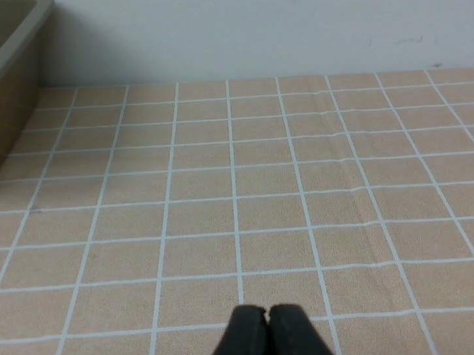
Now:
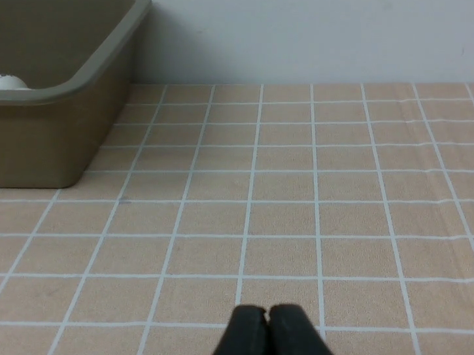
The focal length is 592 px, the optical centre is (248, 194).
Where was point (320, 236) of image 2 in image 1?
[239, 232]
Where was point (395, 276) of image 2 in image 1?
[312, 265]
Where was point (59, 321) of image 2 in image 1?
out of view
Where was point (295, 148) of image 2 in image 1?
[211, 145]
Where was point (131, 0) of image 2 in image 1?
[31, 1]
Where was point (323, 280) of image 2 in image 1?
[242, 275]
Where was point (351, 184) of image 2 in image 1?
[268, 177]
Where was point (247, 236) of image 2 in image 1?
[165, 238]
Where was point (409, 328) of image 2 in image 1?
[326, 316]
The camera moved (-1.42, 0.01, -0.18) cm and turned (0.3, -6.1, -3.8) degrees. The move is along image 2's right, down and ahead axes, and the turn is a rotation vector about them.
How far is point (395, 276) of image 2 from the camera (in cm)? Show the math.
Same point in image 1: (312, 265)
Lens distortion: small
Corrected for the turn = (312, 265) rotated by (-0.3, 6.1, 3.8) degrees = (372, 276)
Shift in x = 372 - 395 = -23 px
Pixels from centre = 372 - 248 = 124 px
Depth = (focal length * move right - pixels from centre * move ahead) / shift = (592 * (-1.42) - 124 * (-0.18)) / (-23) = (-840.64 - (-22.32)) / (-23) = -818.32 / (-23) = 35.6 cm
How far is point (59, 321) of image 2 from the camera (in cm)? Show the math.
Same point in image 1: out of view, so can't triangulate
Estimated depth ~ 33.5 cm
